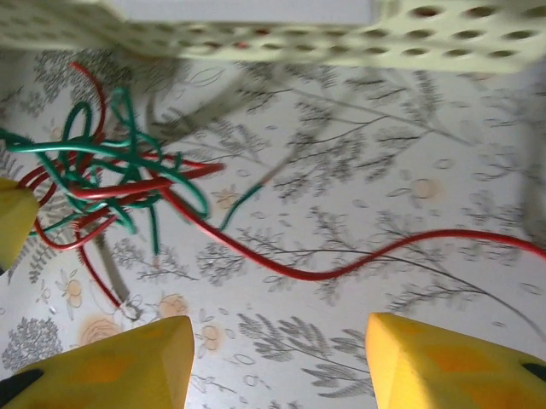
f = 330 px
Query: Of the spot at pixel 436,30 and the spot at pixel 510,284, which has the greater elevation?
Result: the spot at pixel 436,30
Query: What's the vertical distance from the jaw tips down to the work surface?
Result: roughly 7.1 centimetres
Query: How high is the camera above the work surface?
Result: roughly 16.0 centimetres
